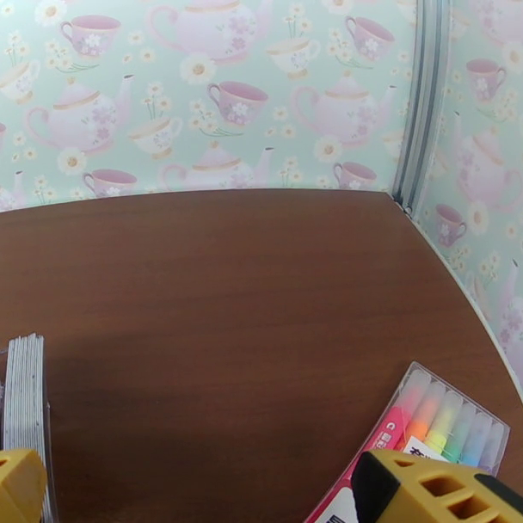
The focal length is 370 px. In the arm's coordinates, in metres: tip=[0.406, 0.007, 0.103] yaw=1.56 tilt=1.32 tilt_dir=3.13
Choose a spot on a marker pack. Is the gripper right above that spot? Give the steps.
Marker pack: at (429, 420)
Where the gripper would land: below the picture
Error right in the picture ≈ 0.128 m
Error up in the picture ≈ 0.043 m
Picture right, in the arm's axes = (cos(yaw), sin(yaw)) = (cos(1.56), sin(1.56)) = (0.011, 1.000)
Picture up, in the arm's axes = (-sin(yaw), cos(yaw)) = (-1.000, 0.011)
Move = error right · picture right + error up · picture up = 0.128 · (0.011, 1.000) + 0.043 · (-1.000, 0.011) = (-0.042, 0.128) m
Target = tip + move = (0.406, 0.007) + (-0.042, 0.128) = (0.364, 0.135) m
Distance to move = √((-0.042)² + 0.128²) = 0.135 m
Lined up (within 0.02 m)? 0.135 ≥ 0.02, so no
